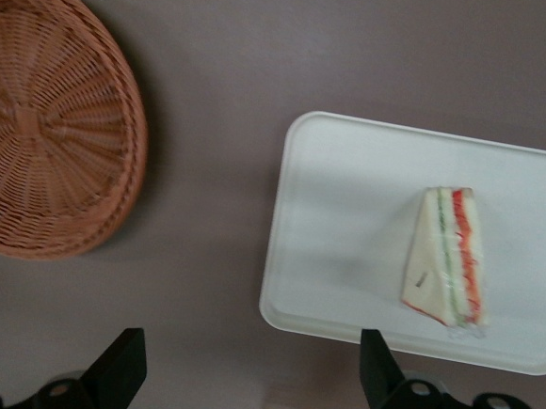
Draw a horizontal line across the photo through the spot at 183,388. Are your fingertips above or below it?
In the photo, the fingertips are above the spot at 183,388.
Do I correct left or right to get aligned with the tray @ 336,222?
I'd say right.
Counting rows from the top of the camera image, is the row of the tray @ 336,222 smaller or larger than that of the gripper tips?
The row number is smaller for the tray @ 336,222.
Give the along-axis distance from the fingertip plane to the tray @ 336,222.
25.8 cm in the pointing direction.
